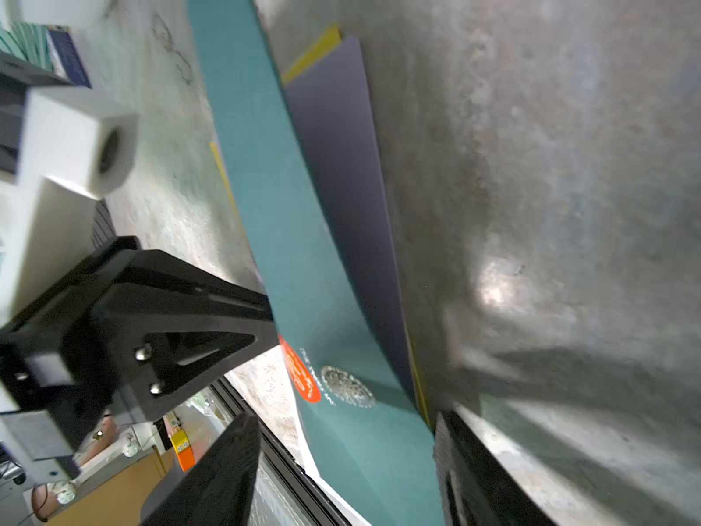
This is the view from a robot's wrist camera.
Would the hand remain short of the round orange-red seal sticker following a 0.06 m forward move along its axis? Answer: no
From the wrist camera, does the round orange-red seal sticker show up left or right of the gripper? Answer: left
